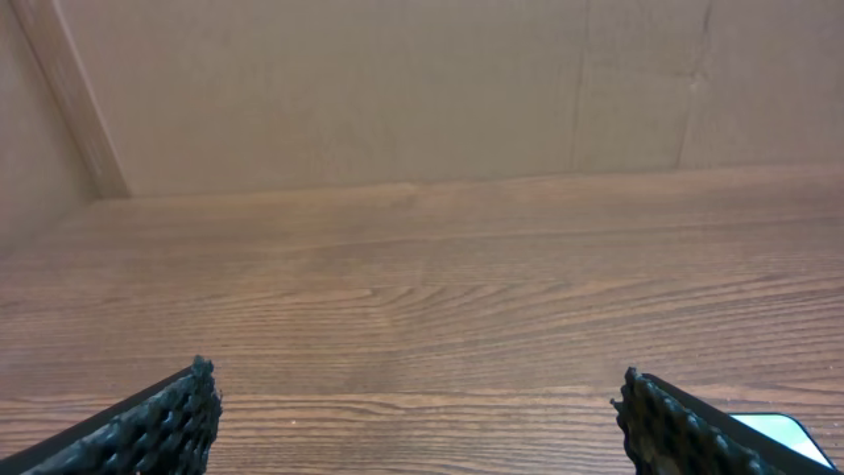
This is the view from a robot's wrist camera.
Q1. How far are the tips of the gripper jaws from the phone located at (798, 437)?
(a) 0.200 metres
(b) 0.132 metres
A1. (a)

